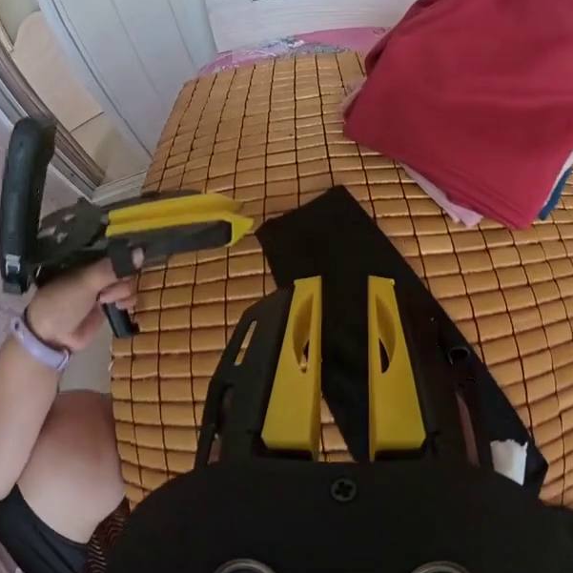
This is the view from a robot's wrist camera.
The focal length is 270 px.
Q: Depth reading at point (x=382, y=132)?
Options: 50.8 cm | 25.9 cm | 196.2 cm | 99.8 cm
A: 25.9 cm
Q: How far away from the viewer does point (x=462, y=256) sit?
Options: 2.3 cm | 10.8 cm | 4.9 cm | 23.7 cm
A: 23.7 cm
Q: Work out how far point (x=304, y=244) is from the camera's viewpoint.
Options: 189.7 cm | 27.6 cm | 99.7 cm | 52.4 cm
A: 27.6 cm
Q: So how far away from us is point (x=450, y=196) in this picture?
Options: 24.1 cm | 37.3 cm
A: 24.1 cm
